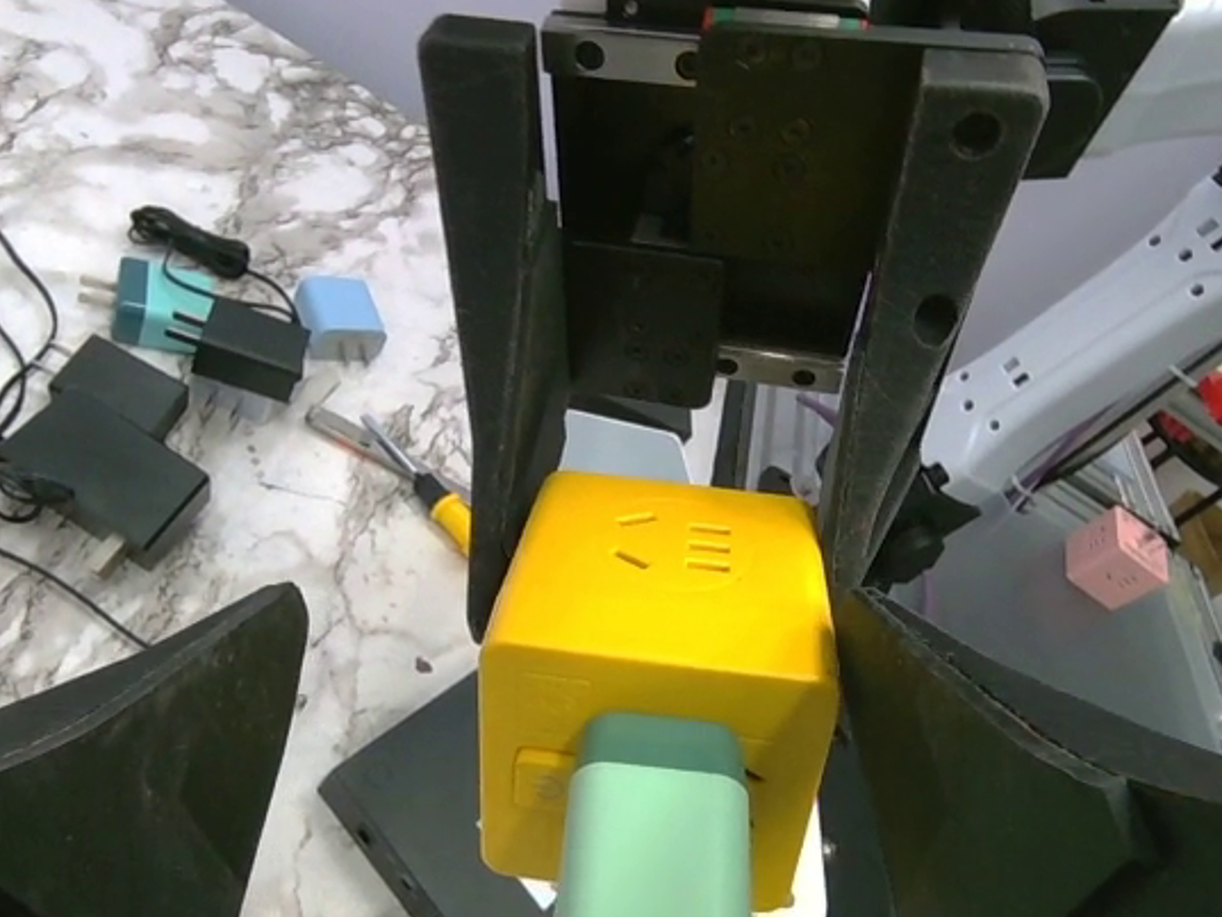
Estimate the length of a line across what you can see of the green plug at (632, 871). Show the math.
True size ≈ 2.6 cm
Edges: (563, 871), (752, 871)
Size in pixels = 752 - 563 = 189 px
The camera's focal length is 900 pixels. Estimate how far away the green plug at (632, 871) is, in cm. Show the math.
Depth = focal length * true size / size in pixels = 900 * 2.6 / 189 = 12.4 cm
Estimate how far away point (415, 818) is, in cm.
36.7
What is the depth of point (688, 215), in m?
0.20
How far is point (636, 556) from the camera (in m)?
0.17
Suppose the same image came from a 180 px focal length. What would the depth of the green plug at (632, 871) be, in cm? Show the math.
Depth = focal length * true size / size in pixels = 180 * 2.6 / 189 = 2.5 cm
